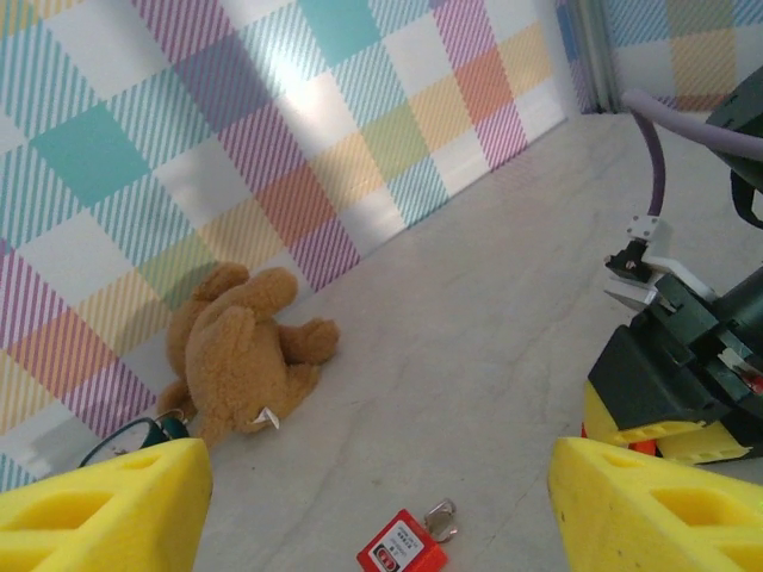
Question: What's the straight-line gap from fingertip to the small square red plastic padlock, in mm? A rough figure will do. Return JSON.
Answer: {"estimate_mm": 241}

